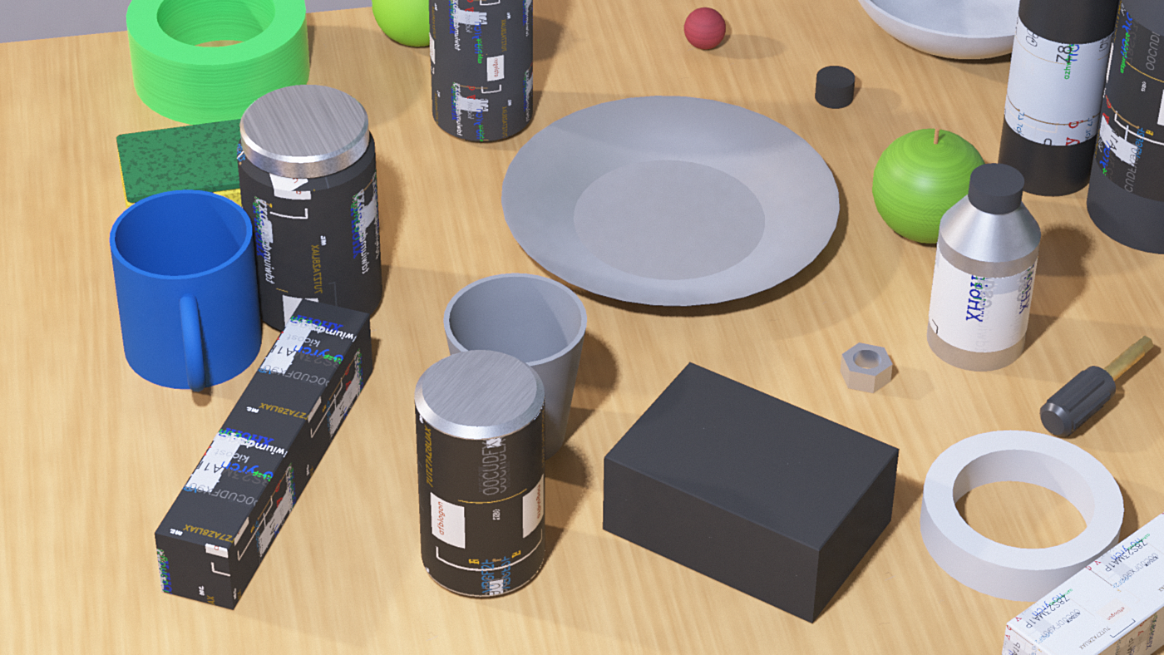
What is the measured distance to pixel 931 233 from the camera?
1.651 metres

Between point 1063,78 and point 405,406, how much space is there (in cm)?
44.4

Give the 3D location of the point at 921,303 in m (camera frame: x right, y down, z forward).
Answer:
(0.201, -0.014, 1.637)

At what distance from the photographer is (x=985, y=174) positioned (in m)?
1.539

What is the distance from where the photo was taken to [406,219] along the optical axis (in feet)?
5.552

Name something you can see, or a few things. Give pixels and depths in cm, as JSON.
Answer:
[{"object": "bottle", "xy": [984, 273], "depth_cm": 154.4}, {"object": "box", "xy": [264, 455], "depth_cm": 146.8}]

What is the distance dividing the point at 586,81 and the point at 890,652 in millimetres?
522

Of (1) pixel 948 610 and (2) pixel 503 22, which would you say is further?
(2) pixel 503 22

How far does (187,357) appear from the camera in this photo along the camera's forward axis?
151.4 cm

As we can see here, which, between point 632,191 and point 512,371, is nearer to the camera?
point 512,371

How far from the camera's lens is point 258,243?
61.83 inches

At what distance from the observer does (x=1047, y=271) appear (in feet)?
5.448

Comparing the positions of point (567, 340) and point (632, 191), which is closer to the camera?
point (567, 340)

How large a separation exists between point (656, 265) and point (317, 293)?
0.690 ft

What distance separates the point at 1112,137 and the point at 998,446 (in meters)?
0.243

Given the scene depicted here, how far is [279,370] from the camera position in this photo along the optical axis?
4.985ft

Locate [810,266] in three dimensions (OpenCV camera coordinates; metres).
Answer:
(0.137, -0.037, 1.662)

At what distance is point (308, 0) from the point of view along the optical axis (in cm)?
215.7
